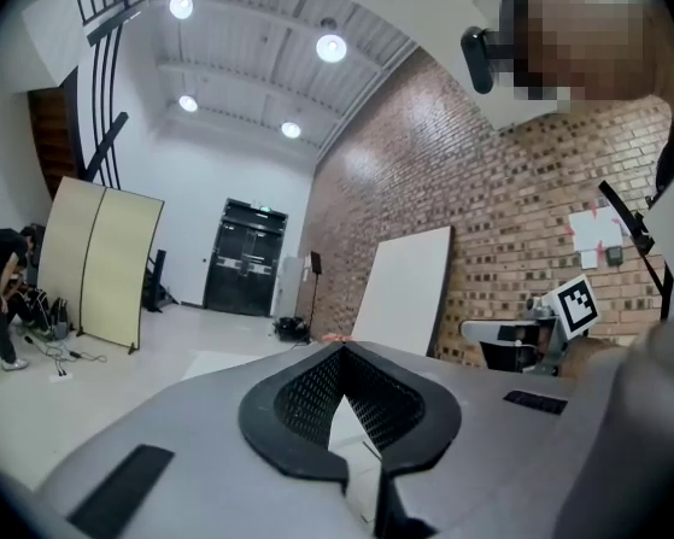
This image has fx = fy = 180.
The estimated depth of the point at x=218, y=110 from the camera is 157.8 inches.
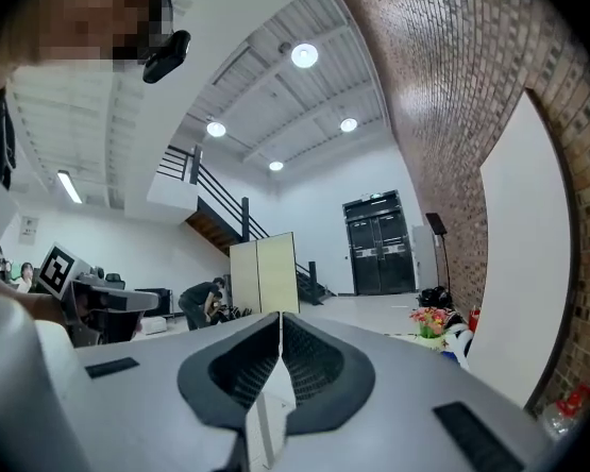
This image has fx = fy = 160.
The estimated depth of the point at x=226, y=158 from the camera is 219.1 inches.
